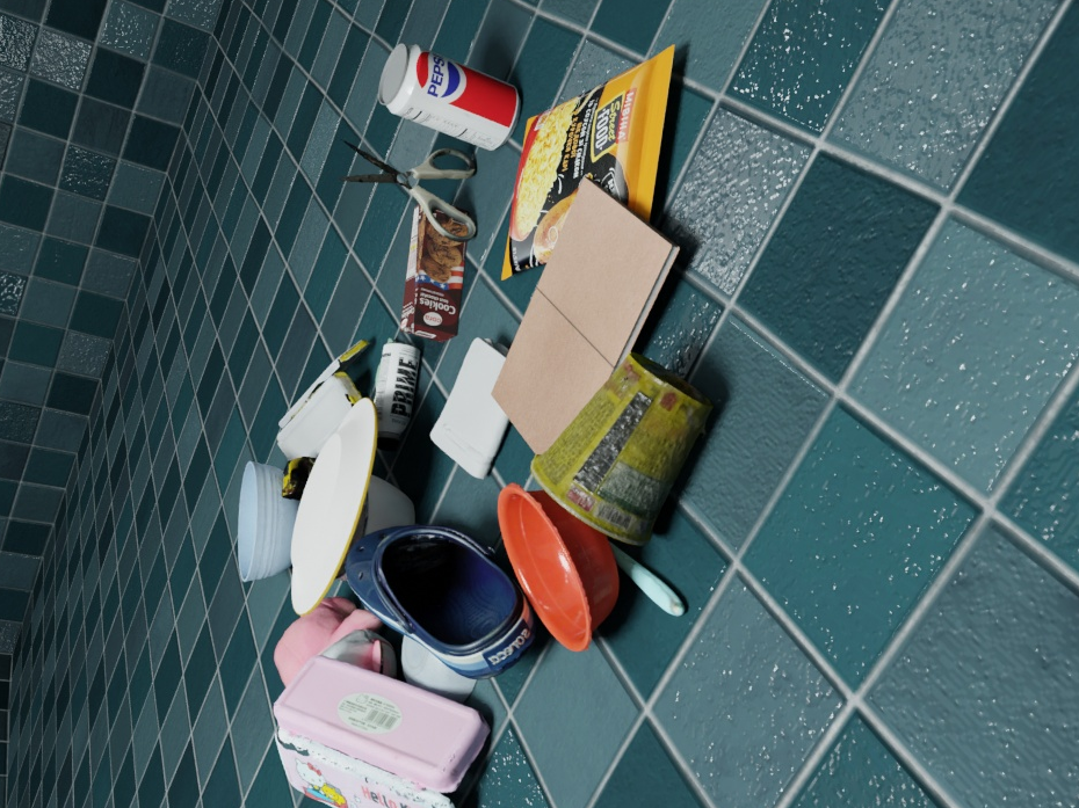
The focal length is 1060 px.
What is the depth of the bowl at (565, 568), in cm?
77.8
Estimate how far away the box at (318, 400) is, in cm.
133.2
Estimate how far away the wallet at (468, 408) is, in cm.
98.9
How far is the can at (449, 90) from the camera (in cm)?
107.9
